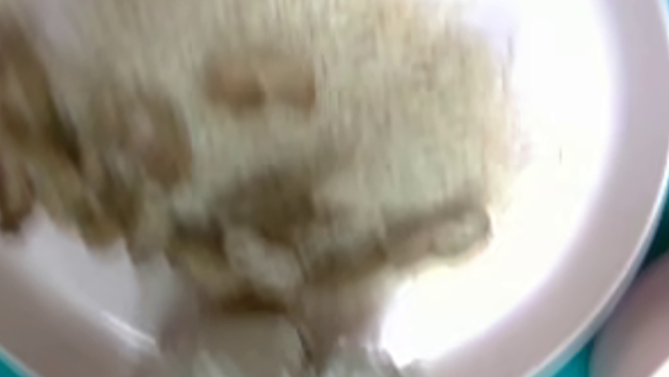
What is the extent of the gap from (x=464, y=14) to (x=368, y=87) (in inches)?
1.15

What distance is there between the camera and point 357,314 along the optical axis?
7.89 inches

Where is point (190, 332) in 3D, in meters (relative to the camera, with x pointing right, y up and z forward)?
(-0.038, -0.038, 0.194)

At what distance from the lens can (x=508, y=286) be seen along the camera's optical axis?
0.690ft

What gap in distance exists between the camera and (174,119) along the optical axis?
17.3 cm

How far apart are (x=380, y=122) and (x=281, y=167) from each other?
2.5 centimetres

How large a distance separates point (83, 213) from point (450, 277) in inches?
3.96

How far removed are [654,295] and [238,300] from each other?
0.111 m

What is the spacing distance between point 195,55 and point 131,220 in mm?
44

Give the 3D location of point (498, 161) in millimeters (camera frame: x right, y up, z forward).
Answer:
(42, 7, 191)

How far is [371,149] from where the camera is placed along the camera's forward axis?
0.176 m

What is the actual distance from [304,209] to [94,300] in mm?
73

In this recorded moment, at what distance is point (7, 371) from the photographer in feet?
0.740

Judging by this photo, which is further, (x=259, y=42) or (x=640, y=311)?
(x=640, y=311)

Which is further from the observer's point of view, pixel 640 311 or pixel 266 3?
pixel 640 311

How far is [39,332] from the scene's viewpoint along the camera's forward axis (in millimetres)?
201

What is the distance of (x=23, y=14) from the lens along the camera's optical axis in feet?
0.563

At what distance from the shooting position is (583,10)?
0.579ft

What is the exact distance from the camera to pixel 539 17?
0.178 meters

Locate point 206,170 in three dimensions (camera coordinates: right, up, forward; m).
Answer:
(-0.030, 0.004, 0.174)

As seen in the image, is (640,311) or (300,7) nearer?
(300,7)
